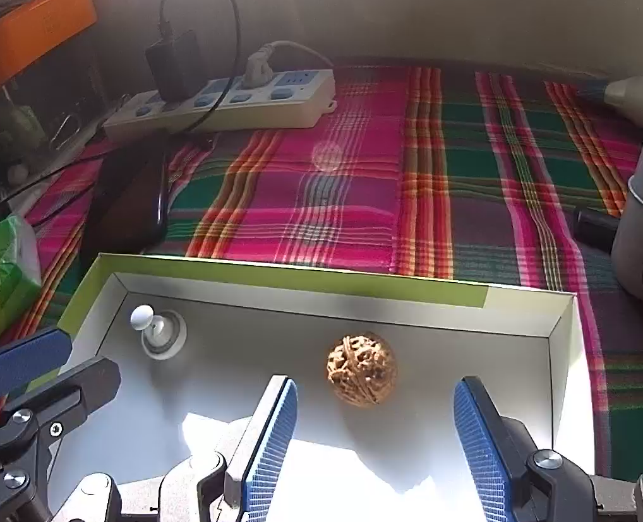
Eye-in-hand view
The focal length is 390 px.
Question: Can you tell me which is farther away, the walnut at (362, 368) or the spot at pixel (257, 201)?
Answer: The spot at pixel (257, 201).

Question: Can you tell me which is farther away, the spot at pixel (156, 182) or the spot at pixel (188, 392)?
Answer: The spot at pixel (156, 182).

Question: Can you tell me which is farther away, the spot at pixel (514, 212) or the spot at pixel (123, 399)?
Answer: The spot at pixel (514, 212).

